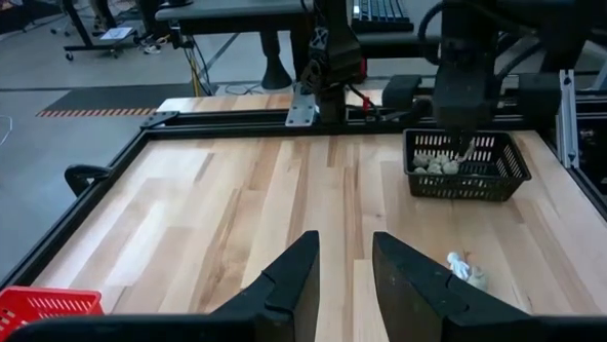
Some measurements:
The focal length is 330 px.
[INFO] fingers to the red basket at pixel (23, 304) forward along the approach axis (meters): 0.184
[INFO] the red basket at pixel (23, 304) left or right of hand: left
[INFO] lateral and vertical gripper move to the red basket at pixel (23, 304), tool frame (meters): left 0.317 and down 0.176
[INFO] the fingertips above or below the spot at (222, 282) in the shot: above
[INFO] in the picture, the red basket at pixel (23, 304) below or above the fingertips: below
